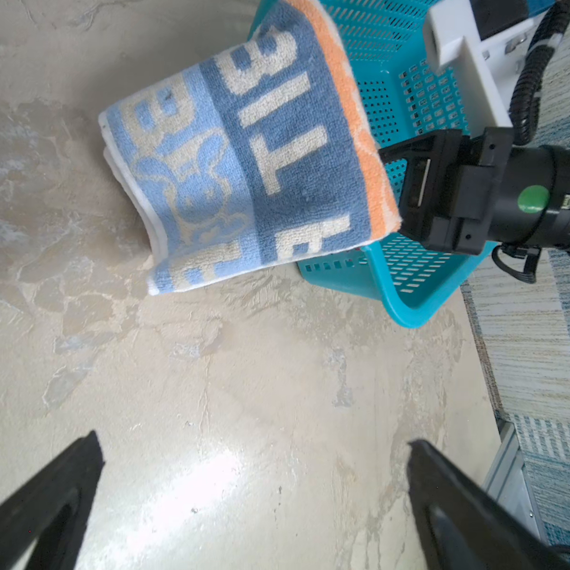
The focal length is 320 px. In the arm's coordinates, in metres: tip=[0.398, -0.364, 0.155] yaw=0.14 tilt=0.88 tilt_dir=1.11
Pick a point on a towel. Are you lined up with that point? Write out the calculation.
Towel: pixel (243, 163)
Going straight down, the gripper lands at: (127, 404)
Gap right in the image ≈ 0.038 m
Gap up in the image ≈ 0.135 m
Image right, in the arm's axes = (cos(yaw), sin(yaw)) = (cos(0.14), sin(0.14)) = (0.990, 0.140)
Image up, in the arm's axes = (-sin(yaw), cos(yaw)) = (-0.140, 0.990)
Move = gap right × image right + gap up × image up = 0.038 × (0.990, 0.140) + 0.135 × (-0.140, 0.990) = (0.019, 0.139) m
Goal = tip + move = (0.398, -0.364) + (0.019, 0.139) = (0.417, -0.225) m
Length of the move = √(0.019² + 0.139²) = 0.140 m
Lined up (within 0.02 m)? 0.140 ≥ 0.02, so no
